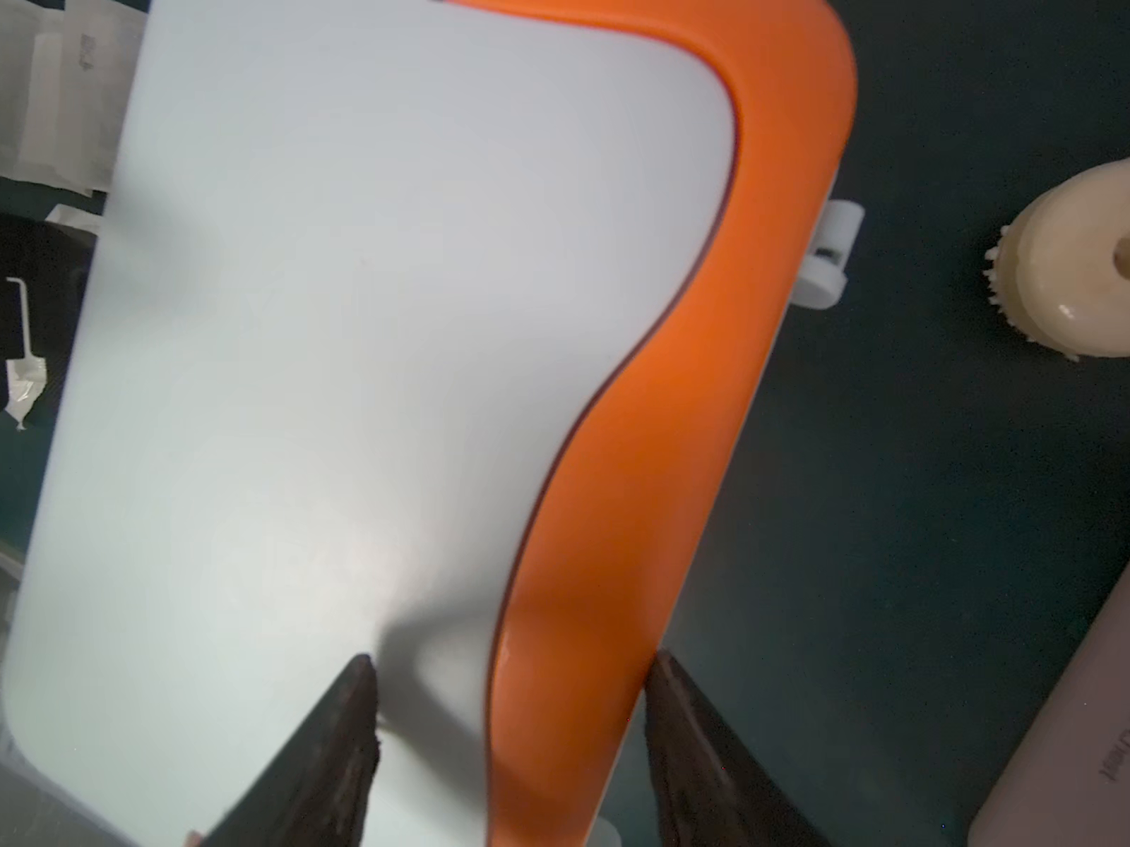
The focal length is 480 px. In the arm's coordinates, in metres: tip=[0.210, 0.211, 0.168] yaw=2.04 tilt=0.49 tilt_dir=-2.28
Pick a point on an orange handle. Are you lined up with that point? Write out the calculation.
Orange handle: at (632, 454)
Where the gripper would land: (502, 686)
Gap right in the picture ≈ 0.025 m
Gap up in the picture ≈ 0.045 m
Picture right, in the arm's axes = (cos(yaw), sin(yaw)) = (cos(2.04), sin(2.04)) = (-0.452, 0.892)
Picture up, in the arm's axes = (-sin(yaw), cos(yaw)) = (-0.892, -0.452)
Move = gap right * picture right + gap up * picture up = 0.025 * (-0.452, 0.892) + 0.045 * (-0.892, -0.452) = (-0.051, 0.002) m
Goal = tip + move = (0.210, 0.211) + (-0.051, 0.002) = (0.159, 0.213) m
Length of the move = sqrt((-0.051)^2 + 0.002^2) = 0.051 m
Lined up (within 0.02 m)? 0.051 >= 0.02, so no
